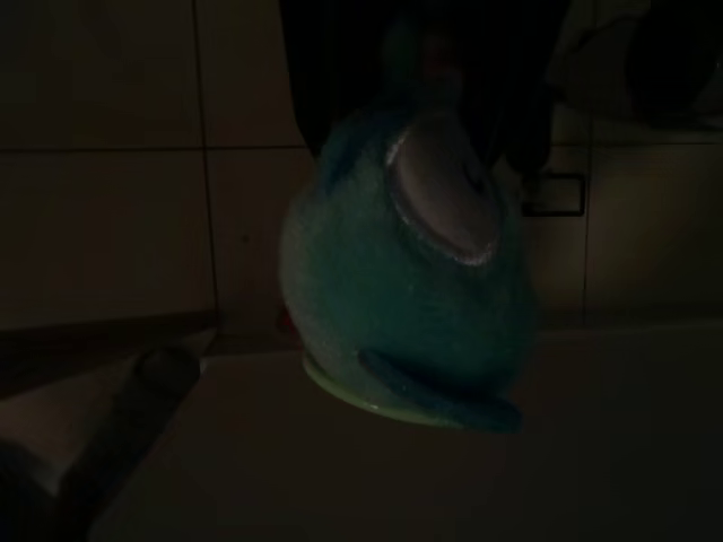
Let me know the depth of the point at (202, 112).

Approx. 60.1 centimetres.

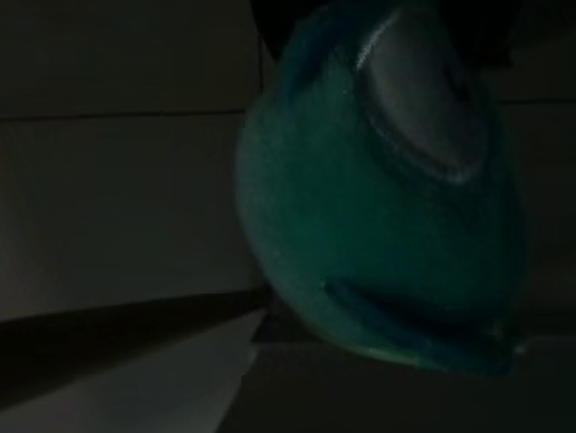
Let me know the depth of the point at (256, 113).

Approx. 6.9 centimetres.

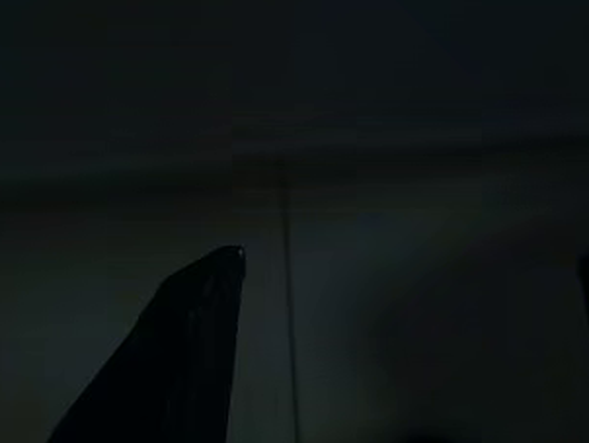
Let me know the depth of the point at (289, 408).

Approx. 64.8 centimetres.

